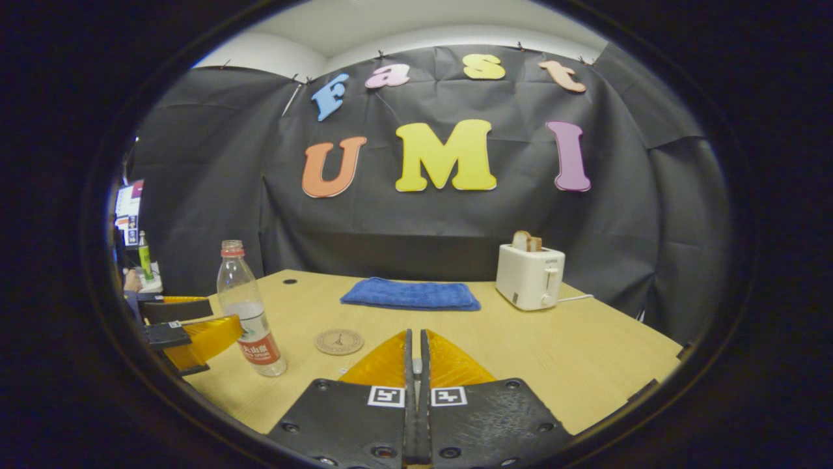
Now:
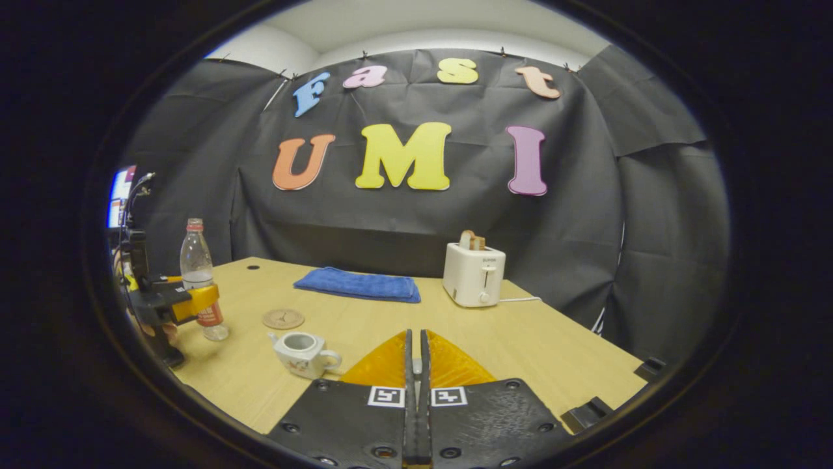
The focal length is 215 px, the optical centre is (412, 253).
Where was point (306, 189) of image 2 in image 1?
[341, 196]
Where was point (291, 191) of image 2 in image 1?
[324, 199]
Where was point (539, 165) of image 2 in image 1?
[581, 160]
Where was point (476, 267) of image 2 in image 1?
[539, 269]
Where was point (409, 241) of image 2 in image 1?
[458, 245]
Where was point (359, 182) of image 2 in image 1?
[400, 186]
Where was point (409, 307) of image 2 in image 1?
[469, 316]
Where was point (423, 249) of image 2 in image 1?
[473, 252]
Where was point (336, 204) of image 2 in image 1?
[376, 210]
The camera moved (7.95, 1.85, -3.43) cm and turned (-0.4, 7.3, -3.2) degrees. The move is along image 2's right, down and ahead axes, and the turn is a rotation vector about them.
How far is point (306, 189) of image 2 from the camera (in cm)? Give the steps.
In image 1: (341, 196)
Lens distortion: too large to triangulate
Depth ≈ 80.8 cm
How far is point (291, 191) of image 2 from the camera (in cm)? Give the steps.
In image 1: (324, 199)
Lens distortion: too large to triangulate
Depth ≈ 81.2 cm
